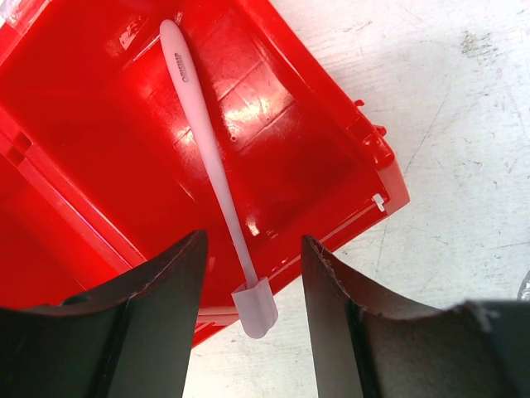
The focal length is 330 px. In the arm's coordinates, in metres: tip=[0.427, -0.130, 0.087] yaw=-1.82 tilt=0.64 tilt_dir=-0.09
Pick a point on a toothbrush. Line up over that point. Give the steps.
Toothbrush: at (254, 303)
Spot straight below the gripper: (269, 202)
Error right in the picture ≈ 0.000 m
Error up in the picture ≈ -0.036 m
Picture right, in the arm's axes = (cos(yaw), sin(yaw)) = (cos(-1.82), sin(-1.82)) = (-0.247, -0.969)
Picture up, in the arm's axes = (-sin(yaw), cos(yaw)) = (0.969, -0.247)
Move = error right × picture right + error up × picture up = 0.000 × (-0.247, -0.969) + (-0.036) × (0.969, -0.247) = (-0.035, 0.009) m
Target = tip + move = (0.427, -0.130) + (-0.035, 0.009) = (0.392, -0.121) m
Length of the move = √((-0.035)² + 0.009²) = 0.036 m
Lined up before the move (within 0.02 m)? 0.036 ≥ 0.02, so no
